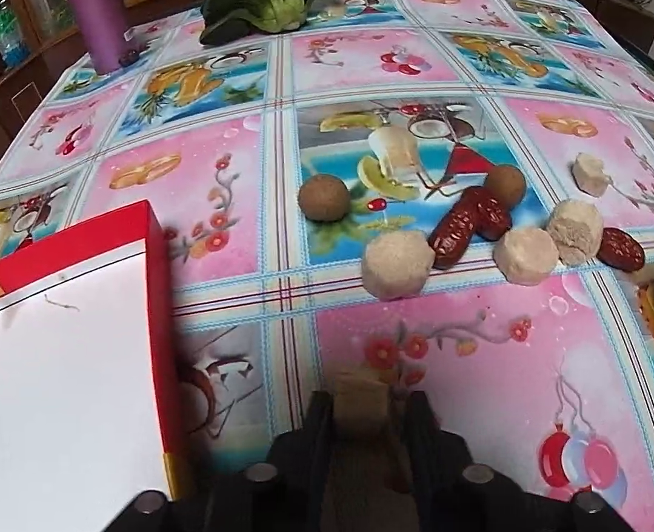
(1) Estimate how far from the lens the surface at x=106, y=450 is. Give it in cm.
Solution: 11.4cm.
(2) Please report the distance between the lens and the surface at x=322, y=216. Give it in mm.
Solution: 165mm from the camera.
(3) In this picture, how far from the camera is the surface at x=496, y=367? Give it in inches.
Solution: Roughly 4.9in from the viewpoint.
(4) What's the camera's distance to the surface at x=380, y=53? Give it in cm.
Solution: I'd estimate 28.0cm.
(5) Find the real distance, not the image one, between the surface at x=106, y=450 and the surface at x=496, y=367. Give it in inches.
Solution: Approximately 6.1in.
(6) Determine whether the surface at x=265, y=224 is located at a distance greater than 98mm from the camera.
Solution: Yes
